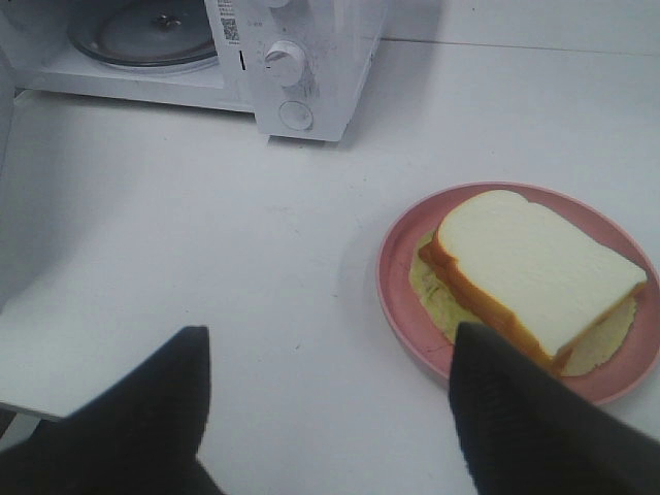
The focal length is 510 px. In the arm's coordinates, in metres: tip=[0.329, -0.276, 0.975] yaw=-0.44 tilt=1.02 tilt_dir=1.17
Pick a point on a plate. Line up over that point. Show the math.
Plate: at (397, 294)
Where the gripper would land: below the picture
Gap right in the picture ≈ 0.047 m
Gap up in the picture ≈ 0.161 m
Picture right, in the arm's axes = (cos(yaw), sin(yaw)) = (cos(-0.44), sin(-0.44)) = (0.905, -0.426)
Picture up, in the arm's axes = (-sin(yaw), cos(yaw)) = (0.426, 0.905)
Move = gap right * picture right + gap up * picture up = 0.047 * (0.905, -0.426) + 0.161 * (0.426, 0.905) = (0.111, 0.126) m
Goal = tip + move = (0.329, -0.276) + (0.111, 0.126) = (0.440, -0.150) m
Distance to move = sqrt(0.111^2 + 0.126^2) = 0.168 m
Lined up to begin with (within 0.02 m)? 0.168 >= 0.02, so no
